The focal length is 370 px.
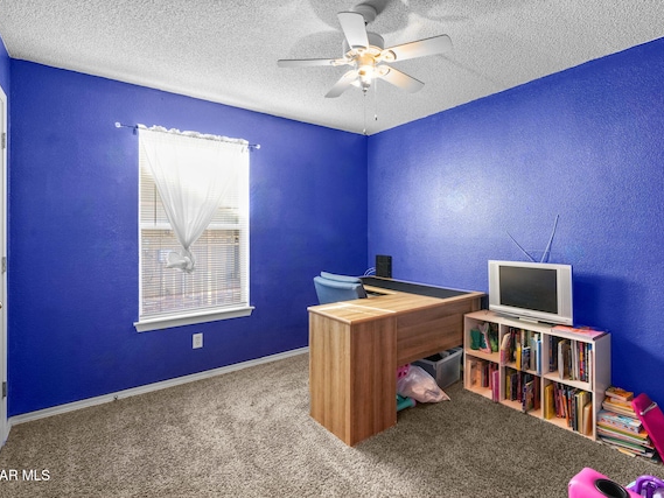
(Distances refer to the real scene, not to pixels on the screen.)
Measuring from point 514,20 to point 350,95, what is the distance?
141cm

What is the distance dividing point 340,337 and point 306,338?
1726mm

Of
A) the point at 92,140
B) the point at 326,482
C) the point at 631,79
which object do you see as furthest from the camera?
the point at 92,140

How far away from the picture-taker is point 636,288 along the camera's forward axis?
235cm

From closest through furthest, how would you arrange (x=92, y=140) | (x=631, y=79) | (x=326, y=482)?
1. (x=326, y=482)
2. (x=631, y=79)
3. (x=92, y=140)

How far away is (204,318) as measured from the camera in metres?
3.29

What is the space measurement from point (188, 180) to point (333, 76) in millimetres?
1480

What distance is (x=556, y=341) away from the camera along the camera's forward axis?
2612 millimetres

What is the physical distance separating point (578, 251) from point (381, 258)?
2.06 m

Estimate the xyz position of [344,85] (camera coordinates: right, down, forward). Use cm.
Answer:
(8, -102, 229)

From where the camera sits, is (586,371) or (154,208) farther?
(154,208)

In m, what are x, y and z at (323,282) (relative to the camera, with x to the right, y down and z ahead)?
(-0.06, 0.27, 2.92)

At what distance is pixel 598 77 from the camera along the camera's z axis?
8.17 ft

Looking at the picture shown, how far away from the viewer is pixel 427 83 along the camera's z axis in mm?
2921

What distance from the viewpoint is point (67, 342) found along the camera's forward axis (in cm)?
272

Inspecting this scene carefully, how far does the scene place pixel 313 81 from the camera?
2.86 meters

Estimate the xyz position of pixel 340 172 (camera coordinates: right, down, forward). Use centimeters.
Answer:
(10, -89, 424)

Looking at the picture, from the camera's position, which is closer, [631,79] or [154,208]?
[631,79]

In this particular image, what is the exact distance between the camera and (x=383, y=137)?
4266 millimetres

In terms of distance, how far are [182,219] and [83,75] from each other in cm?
124

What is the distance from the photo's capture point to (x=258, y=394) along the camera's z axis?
294 cm

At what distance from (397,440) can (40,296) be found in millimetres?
2612
